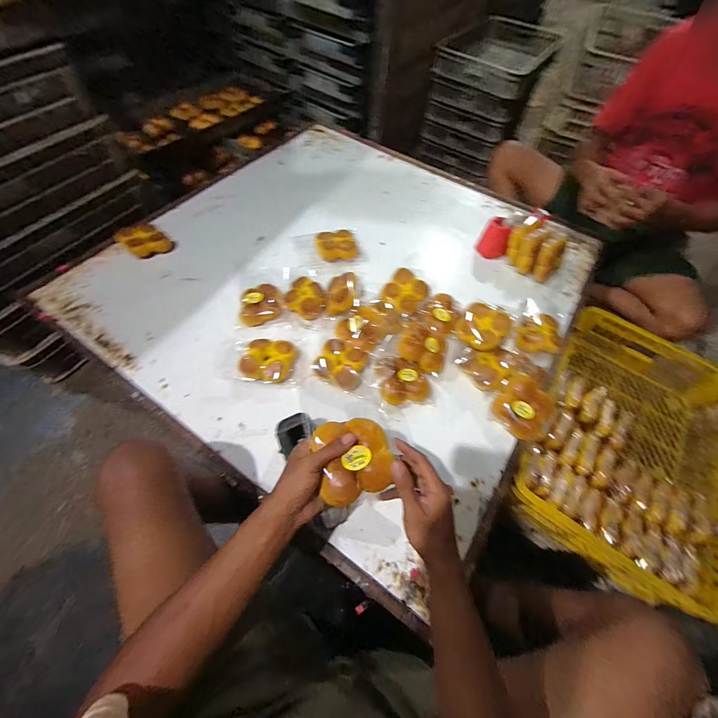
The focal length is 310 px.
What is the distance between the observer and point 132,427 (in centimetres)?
87.2

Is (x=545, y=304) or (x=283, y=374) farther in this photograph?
(x=545, y=304)

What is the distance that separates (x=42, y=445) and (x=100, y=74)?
1509 millimetres

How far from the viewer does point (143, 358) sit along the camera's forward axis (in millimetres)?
713

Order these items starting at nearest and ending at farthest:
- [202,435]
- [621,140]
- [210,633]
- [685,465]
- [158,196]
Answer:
[210,633] < [202,435] < [685,465] < [621,140] < [158,196]

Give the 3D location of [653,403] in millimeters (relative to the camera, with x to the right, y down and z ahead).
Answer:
(844, 128, 876)

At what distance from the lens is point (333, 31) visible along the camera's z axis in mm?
1257

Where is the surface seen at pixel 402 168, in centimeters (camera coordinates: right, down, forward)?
(16.1, -70.7, 113.1)

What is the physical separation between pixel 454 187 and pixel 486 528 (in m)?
1.070

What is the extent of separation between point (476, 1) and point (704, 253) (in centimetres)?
152.9

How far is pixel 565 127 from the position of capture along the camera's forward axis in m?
1.293

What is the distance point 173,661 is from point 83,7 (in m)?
2.101

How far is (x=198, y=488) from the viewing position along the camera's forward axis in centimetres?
51.9

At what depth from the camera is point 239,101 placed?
1538mm

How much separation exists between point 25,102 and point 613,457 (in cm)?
154.1

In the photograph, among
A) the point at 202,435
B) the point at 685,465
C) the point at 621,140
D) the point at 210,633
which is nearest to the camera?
the point at 210,633

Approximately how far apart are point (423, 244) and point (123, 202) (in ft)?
2.934

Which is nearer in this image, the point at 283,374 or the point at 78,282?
the point at 283,374

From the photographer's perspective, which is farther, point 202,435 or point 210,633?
point 202,435

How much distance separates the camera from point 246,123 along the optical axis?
1.475m

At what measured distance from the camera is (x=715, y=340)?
3.598 feet

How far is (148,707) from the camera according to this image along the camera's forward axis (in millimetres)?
310

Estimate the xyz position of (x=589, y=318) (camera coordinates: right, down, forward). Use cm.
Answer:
(67.7, -12.0, 89.7)
